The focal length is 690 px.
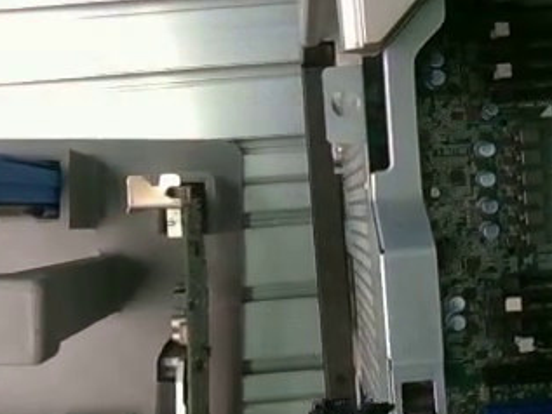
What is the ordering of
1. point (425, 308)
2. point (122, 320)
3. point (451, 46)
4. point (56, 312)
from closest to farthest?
point (425, 308), point (56, 312), point (451, 46), point (122, 320)

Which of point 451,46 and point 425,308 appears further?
point 451,46

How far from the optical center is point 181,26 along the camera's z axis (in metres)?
0.373

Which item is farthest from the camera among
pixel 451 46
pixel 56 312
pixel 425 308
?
pixel 451 46

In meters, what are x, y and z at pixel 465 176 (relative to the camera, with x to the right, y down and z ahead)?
(0.097, -0.016, 0.347)

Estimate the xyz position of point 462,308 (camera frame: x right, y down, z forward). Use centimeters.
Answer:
(9.5, 5.2, 34.4)

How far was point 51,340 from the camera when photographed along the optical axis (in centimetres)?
23.6

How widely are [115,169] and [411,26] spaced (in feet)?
0.665

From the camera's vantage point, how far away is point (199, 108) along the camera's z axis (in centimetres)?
37.3

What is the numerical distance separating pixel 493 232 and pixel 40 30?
0.262m

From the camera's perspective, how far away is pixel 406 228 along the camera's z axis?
206mm

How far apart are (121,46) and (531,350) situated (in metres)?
0.269

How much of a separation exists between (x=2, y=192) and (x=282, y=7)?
178mm

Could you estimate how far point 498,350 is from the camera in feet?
1.135

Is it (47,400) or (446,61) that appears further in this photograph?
(47,400)

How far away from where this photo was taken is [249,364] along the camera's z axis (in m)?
0.372

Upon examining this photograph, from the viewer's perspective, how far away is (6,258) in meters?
0.371

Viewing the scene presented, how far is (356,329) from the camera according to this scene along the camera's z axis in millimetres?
325

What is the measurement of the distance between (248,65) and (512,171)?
0.150 metres

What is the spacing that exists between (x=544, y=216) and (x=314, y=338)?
137 millimetres

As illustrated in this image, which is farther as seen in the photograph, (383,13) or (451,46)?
(451,46)

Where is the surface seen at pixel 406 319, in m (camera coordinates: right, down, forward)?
(0.039, 0.033, 0.201)

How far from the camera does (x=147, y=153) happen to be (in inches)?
14.50
